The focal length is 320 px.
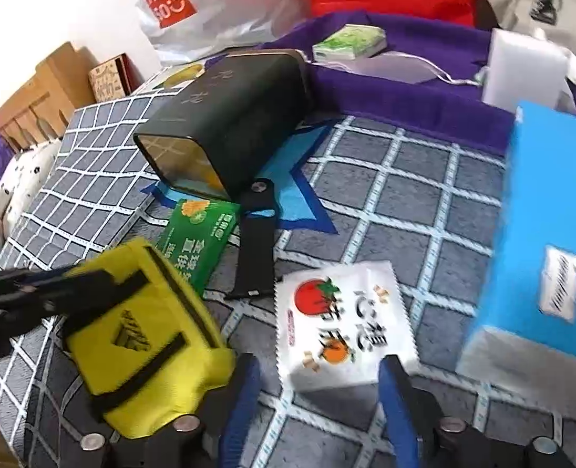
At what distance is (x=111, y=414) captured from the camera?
0.12 m

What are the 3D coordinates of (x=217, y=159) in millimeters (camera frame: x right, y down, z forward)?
(-43, -47, 193)

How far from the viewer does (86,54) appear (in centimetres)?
70.5

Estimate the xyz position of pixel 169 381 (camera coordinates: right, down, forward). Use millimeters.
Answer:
(-58, 67, 134)

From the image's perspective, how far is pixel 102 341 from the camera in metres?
0.14

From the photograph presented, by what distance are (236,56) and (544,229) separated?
25.6 centimetres

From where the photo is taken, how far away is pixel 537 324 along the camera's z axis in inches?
2.97

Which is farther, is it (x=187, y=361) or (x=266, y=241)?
(x=266, y=241)

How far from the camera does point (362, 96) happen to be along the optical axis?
0.23 m

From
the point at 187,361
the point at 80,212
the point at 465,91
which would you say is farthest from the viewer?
the point at 80,212

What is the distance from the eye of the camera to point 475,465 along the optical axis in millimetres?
49

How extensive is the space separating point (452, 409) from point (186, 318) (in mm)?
131

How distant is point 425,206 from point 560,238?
0.10m

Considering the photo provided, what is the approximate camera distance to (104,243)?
0.755ft

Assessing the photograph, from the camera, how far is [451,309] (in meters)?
0.14

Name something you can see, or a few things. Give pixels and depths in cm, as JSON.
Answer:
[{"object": "purple cloth", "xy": [417, 90], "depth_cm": 19.9}, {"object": "dark tin", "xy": [228, 127], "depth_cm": 19.3}, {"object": "black strap", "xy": [255, 248], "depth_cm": 18.9}, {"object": "white block", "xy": [522, 69], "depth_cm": 14.9}, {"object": "green packet", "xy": [196, 237], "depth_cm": 20.3}, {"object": "white snack packet", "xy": [343, 321], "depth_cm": 14.4}]

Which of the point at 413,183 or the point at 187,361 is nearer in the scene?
the point at 187,361

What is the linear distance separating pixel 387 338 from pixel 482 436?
7.7 cm
